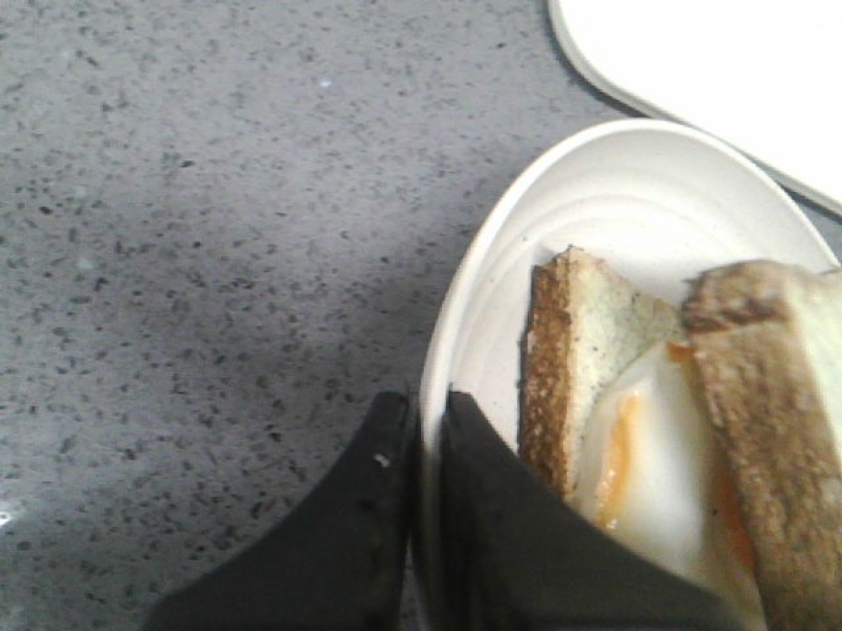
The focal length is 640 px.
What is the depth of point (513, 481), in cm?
8.5
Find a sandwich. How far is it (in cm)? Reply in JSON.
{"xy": [650, 427], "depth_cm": 14.9}
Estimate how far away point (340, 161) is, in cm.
18.4
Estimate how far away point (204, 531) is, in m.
0.15
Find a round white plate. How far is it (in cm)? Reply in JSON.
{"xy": [653, 196], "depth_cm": 18.7}
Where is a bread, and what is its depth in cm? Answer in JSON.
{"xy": [761, 321], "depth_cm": 14.7}
